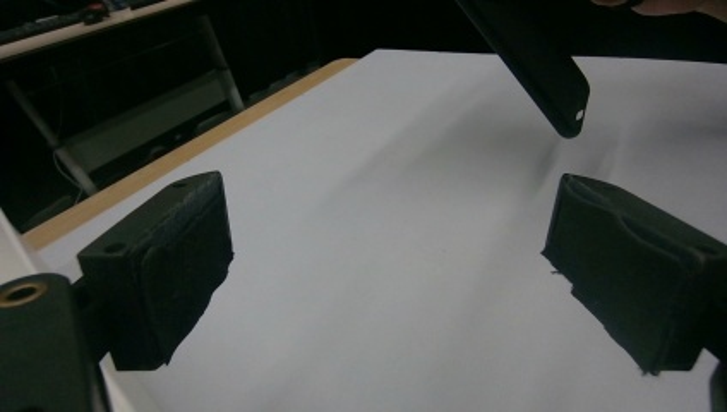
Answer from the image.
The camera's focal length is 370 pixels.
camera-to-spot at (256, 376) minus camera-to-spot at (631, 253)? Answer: 14.5 centimeters
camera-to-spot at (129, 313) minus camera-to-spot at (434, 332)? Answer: -15.5 centimeters
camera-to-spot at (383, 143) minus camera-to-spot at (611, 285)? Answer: 33.2 centimeters
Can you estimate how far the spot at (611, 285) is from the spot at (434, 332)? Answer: 15.6 centimeters
